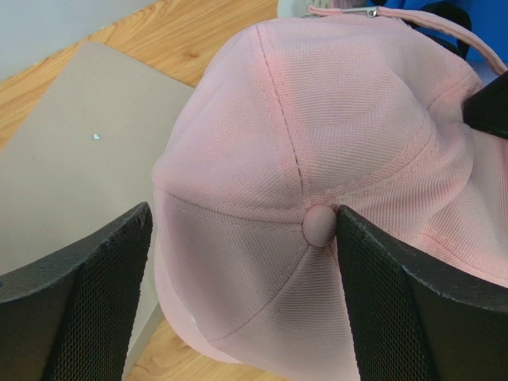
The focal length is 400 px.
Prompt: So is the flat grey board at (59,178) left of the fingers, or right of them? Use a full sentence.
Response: To grasp the flat grey board at (59,178), the jaws have to slide left.

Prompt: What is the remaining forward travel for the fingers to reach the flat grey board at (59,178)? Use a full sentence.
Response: The gripper's remaining advance to be level with the flat grey board at (59,178) is 163 mm.

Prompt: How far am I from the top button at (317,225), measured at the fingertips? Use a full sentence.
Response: The Euclidean distance from the gripper fingertips to the top button at (317,225) is 28 mm.

